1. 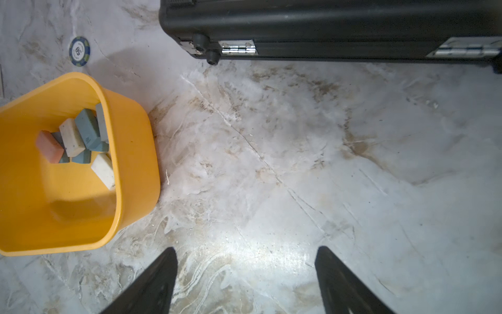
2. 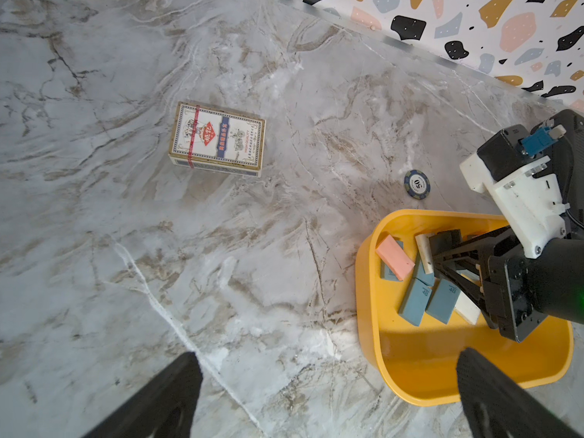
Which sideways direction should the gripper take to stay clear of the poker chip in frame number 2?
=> Left
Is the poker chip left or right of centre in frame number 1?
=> Left
